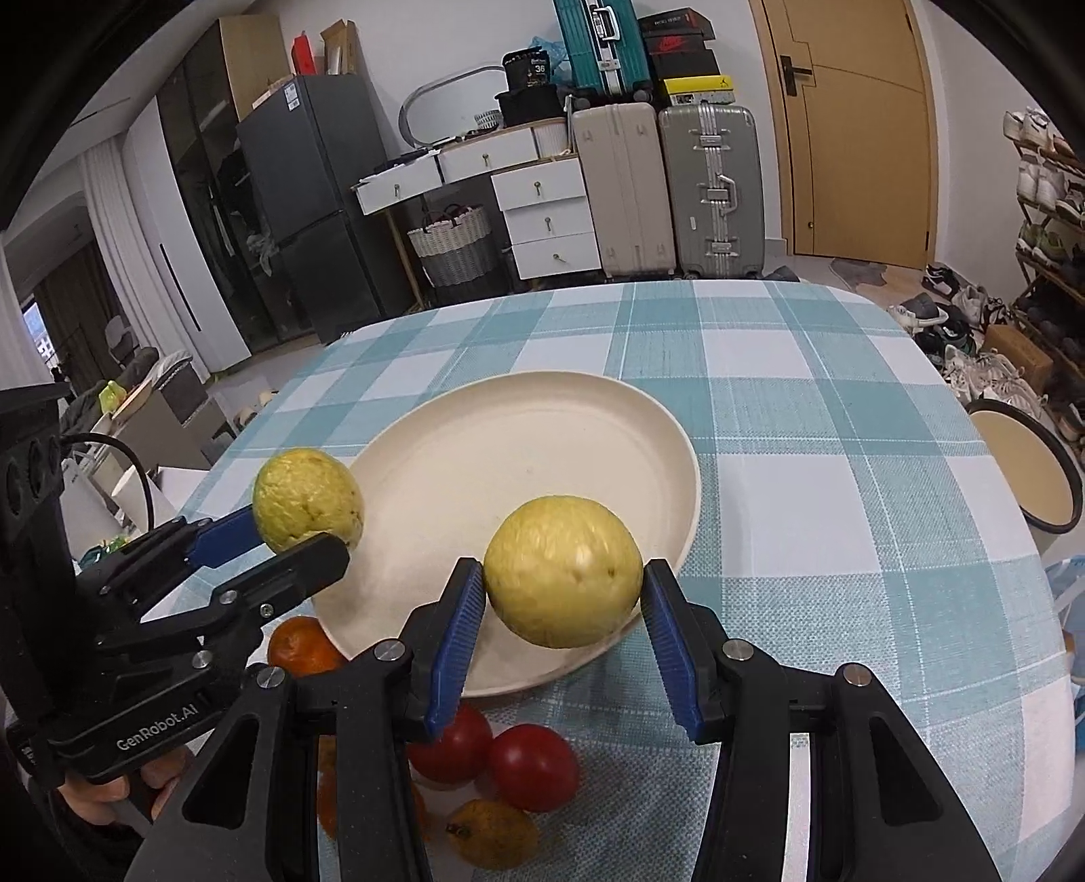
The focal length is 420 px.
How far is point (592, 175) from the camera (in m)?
1.238
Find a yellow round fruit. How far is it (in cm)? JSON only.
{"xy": [563, 570], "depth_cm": 10.2}
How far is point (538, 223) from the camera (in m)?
1.423
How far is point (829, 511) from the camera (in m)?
0.170
